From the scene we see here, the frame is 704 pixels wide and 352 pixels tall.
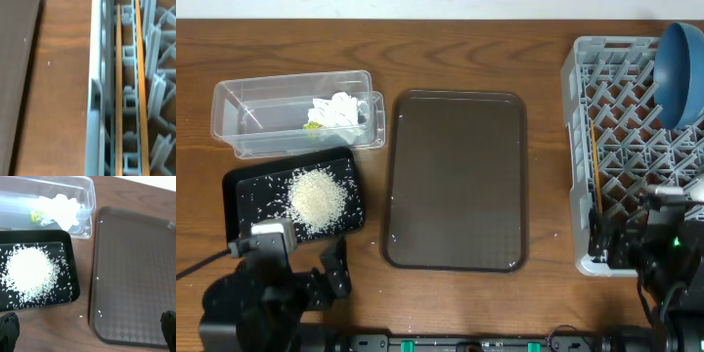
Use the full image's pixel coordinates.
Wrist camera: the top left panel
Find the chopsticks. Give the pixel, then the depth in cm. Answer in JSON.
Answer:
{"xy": [140, 90], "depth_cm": 29.5}

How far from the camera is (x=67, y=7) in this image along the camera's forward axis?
15.54 inches

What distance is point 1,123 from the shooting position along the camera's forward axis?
12.76 inches

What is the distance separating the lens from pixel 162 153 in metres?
0.220

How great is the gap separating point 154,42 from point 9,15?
0.240 metres

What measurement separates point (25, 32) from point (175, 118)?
0.777 ft

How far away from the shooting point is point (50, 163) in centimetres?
29.7

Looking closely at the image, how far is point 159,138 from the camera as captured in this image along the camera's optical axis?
0.199m

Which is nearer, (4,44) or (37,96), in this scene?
(37,96)

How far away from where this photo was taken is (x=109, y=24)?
305mm

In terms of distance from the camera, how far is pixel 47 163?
0.297 metres

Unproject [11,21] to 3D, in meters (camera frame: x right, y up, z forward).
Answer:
(-0.113, 0.098, 0.395)

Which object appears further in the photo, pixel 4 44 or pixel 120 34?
pixel 4 44

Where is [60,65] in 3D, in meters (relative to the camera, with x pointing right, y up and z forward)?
(-0.036, 0.030, 0.352)

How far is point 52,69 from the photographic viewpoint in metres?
0.351

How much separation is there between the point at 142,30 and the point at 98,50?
0.122m

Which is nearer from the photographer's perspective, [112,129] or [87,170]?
[87,170]

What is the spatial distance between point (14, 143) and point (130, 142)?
0.450 feet
